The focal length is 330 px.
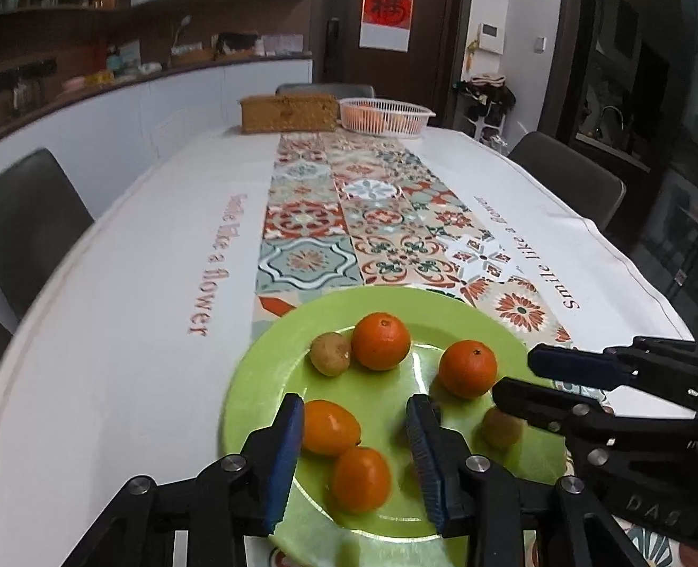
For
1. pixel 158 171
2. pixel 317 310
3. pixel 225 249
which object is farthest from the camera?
pixel 158 171

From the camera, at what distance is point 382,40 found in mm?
1733

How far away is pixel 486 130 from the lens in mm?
1794

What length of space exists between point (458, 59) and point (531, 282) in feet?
6.92

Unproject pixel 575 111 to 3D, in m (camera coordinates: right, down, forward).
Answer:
(1.260, -1.025, 1.327)

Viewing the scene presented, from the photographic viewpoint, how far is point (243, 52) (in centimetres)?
140.7

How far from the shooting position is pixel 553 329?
0.886 ft

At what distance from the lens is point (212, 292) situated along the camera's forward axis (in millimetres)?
283

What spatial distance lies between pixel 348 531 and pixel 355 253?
0.26 metres

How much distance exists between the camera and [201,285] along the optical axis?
0.29m

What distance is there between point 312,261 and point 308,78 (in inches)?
62.84

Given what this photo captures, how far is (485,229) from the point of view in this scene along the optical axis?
1.353ft

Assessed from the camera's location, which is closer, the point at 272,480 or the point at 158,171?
the point at 272,480

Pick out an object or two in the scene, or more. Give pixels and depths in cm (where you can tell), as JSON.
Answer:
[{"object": "orange", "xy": [362, 479], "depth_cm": 13.6}, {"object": "green plate", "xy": [401, 315]}, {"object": "woven box", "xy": [288, 114], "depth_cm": 75.8}, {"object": "white basket", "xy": [386, 115], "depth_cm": 75.8}, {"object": "patterned tile runner", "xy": [359, 214], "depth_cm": 41.2}]

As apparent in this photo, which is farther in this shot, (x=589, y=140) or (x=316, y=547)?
(x=589, y=140)

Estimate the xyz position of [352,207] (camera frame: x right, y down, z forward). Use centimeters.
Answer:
(0.5, -10.1, 42.6)

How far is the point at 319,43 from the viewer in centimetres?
159.2

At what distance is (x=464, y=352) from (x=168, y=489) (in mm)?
182
